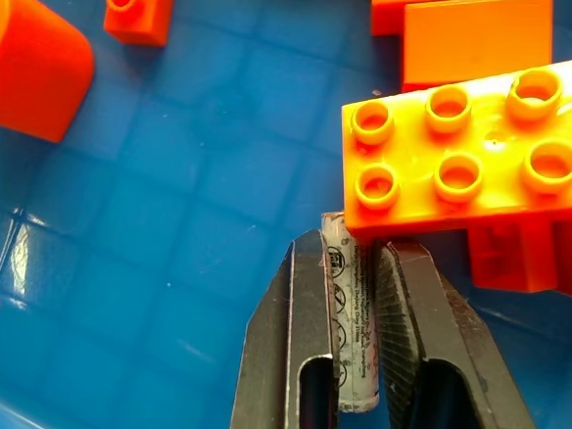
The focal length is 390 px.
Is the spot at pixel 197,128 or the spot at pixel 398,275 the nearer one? the spot at pixel 398,275
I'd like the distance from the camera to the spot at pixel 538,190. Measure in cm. 7.4cm
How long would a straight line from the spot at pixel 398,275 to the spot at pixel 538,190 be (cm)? 3.2cm
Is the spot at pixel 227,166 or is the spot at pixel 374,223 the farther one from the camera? the spot at pixel 227,166
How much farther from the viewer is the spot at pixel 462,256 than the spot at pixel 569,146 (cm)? 3.7cm
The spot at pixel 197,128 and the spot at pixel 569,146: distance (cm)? 10.0cm
